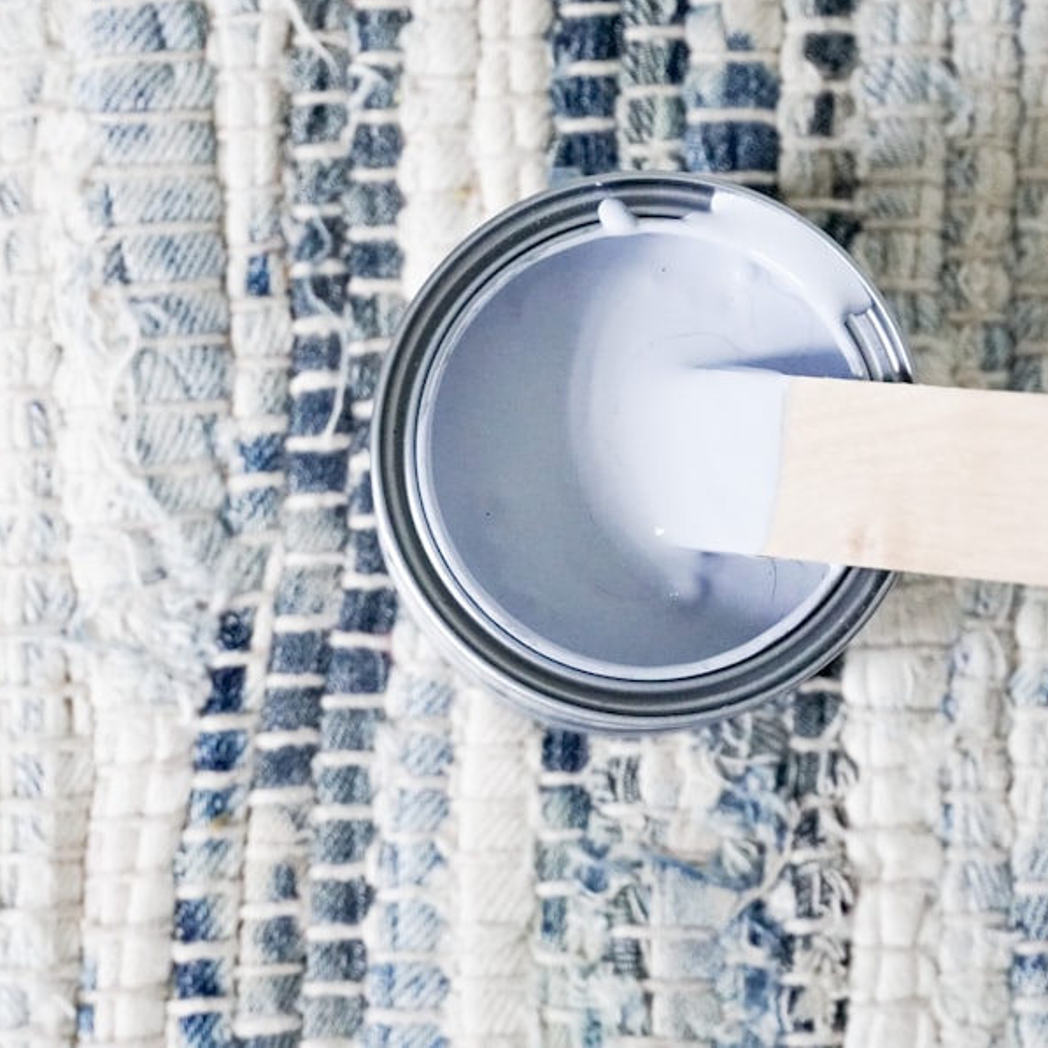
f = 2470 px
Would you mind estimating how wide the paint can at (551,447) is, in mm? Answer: Something like 102 mm.
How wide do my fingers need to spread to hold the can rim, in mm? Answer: Just about 103 mm.
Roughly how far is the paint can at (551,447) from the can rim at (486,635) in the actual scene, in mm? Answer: My estimate is 38 mm.
